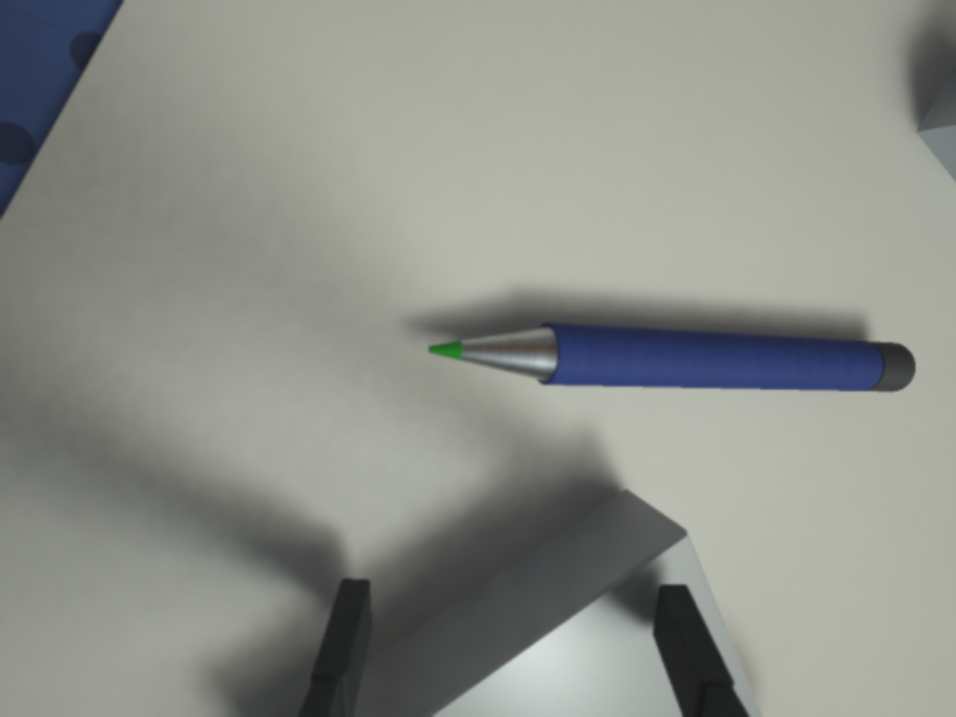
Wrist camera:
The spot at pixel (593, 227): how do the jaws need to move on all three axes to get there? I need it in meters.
Right 0.020 metres, up 0.078 metres, forward 0.037 metres.
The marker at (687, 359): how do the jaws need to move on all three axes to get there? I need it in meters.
Right 0.041 metres, up 0.049 metres, forward 0.025 metres.
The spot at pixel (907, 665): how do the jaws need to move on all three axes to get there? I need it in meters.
Right 0.145 metres, down 0.077 metres, forward 0.059 metres.
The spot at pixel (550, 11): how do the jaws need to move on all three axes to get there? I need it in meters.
Right 0.008 metres, up 0.124 metres, forward 0.039 metres.
